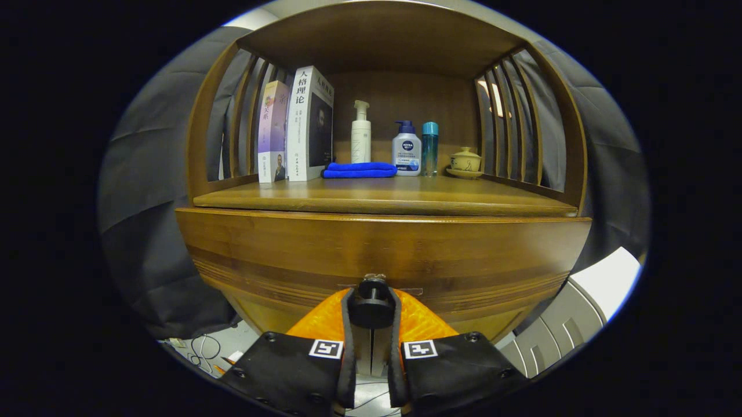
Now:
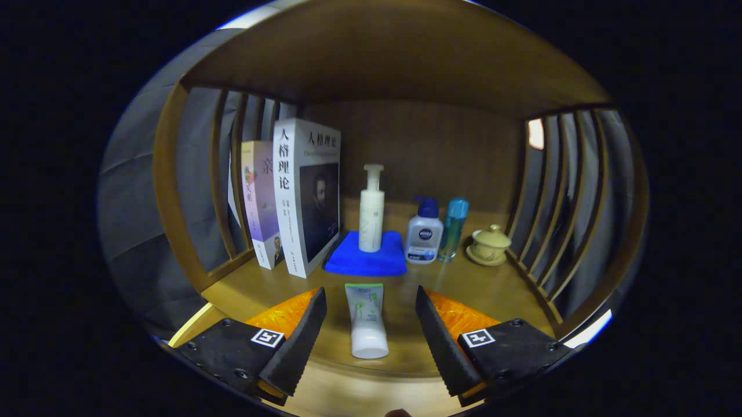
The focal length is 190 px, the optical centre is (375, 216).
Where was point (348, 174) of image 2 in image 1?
[338, 120]
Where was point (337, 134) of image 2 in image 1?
[332, 89]
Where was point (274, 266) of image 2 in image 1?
[273, 181]
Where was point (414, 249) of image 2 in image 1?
[400, 160]
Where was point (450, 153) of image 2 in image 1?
[418, 103]
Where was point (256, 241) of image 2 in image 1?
[263, 153]
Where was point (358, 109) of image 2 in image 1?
[346, 78]
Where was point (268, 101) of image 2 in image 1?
[280, 70]
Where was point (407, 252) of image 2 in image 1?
[395, 163]
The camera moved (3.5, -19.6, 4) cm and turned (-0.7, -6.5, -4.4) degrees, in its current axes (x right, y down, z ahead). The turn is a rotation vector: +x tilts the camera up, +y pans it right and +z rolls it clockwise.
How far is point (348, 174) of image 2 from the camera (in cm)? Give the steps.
Match in image 1: (338, 120)
Lens distortion: too large to triangulate
Depth by eye ≈ 41.3 cm
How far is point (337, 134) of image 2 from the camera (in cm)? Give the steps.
Match in image 1: (332, 89)
Lens distortion: too large to triangulate
Depth by eye ≈ 32.6 cm
